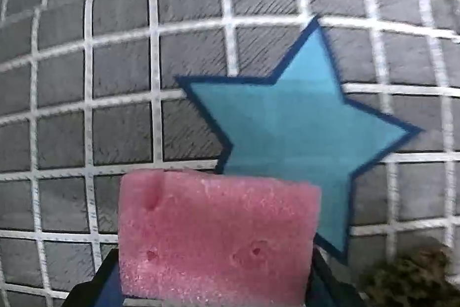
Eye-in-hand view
[INFO] the pink rectangular sponge at (200, 238) width across: 1.7 inches.
[INFO] the pink rectangular sponge at (200, 238) max extent: 2.6 inches.
